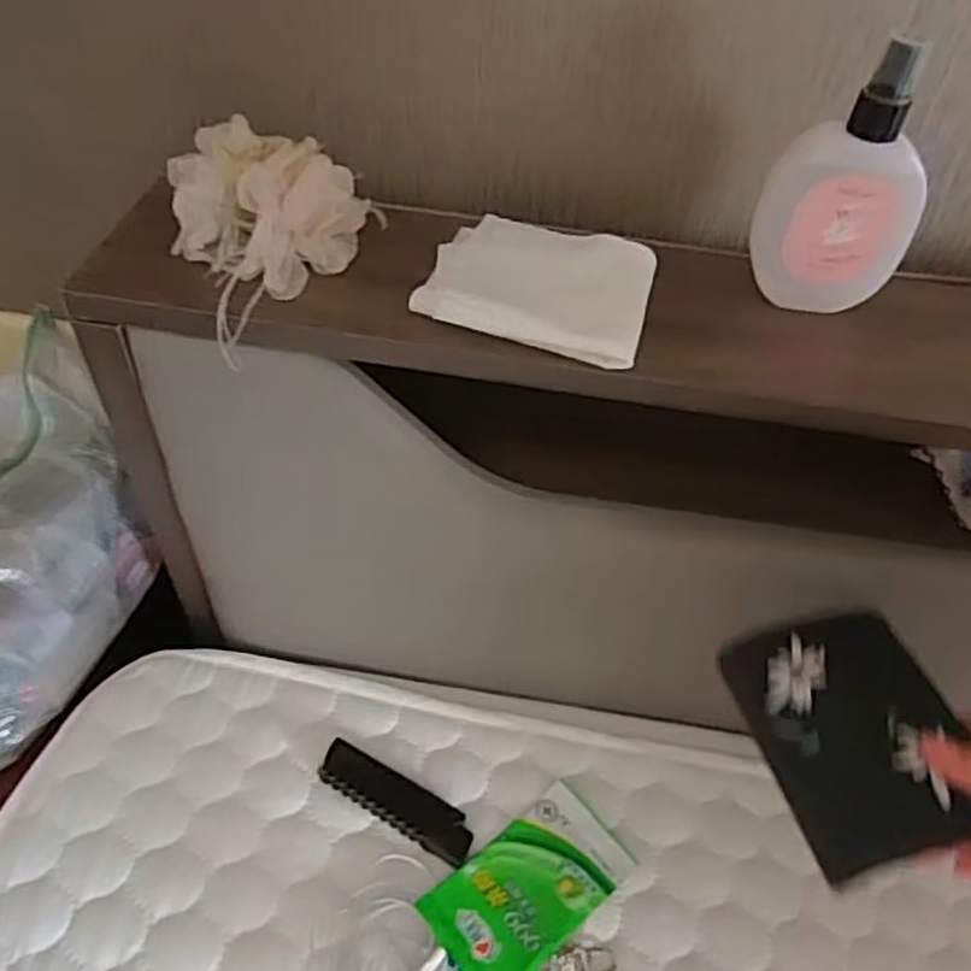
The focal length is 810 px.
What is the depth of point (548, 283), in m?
0.402
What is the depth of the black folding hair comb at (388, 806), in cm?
49.6
